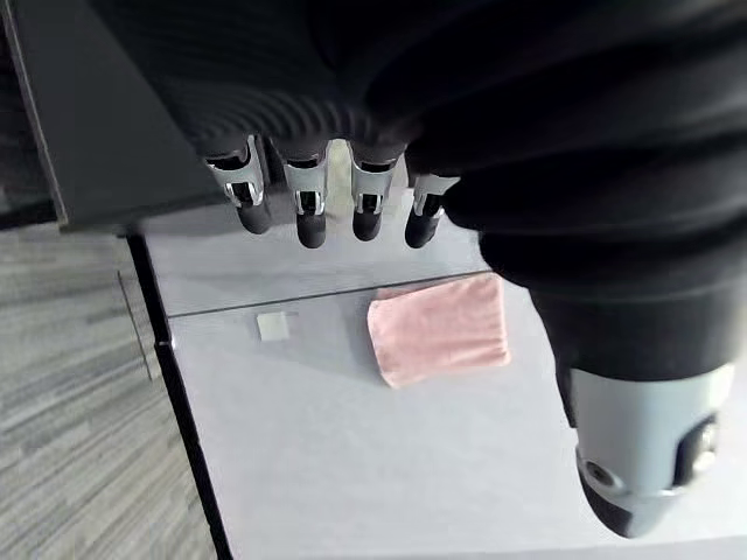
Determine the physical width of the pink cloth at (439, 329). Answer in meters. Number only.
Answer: 0.241
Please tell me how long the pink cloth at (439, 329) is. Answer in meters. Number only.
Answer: 0.345
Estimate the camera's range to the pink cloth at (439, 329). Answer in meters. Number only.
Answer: 0.930
